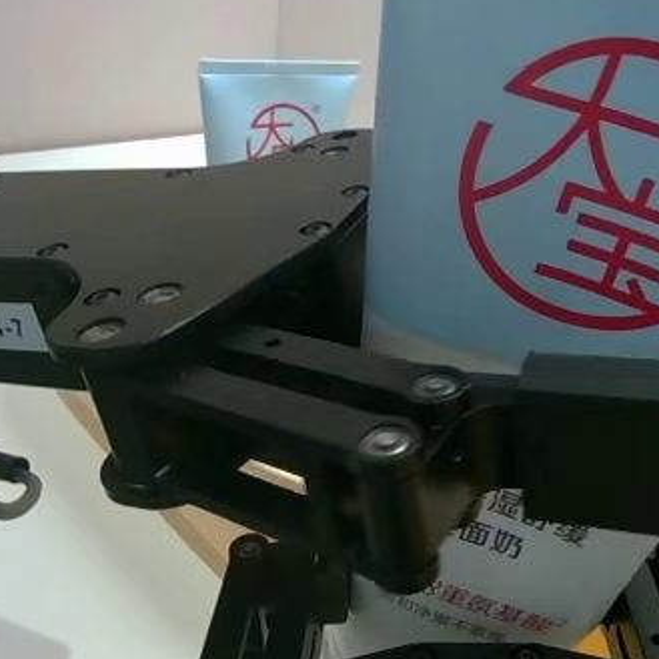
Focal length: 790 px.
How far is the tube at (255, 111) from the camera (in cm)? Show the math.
True size ≈ 6.8 cm
Edge pixels: (203, 111), (347, 111)
Size in the image = 347 − 203 = 144 px
Depth = focal length × true size ÷ size in the image = 790 × 6.8 ÷ 144 = 37.3 cm
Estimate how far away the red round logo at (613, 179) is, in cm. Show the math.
True size ≈ 3.6 cm
Edge pixels: (613, 39), (613, 329)
Size in the image = 329 − 39 = 290 px
Depth = focal length × true size ÷ size in the image = 790 × 3.6 ÷ 290 = 9.8 cm
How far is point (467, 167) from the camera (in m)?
0.099
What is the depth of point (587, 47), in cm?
8.7
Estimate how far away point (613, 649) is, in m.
0.139
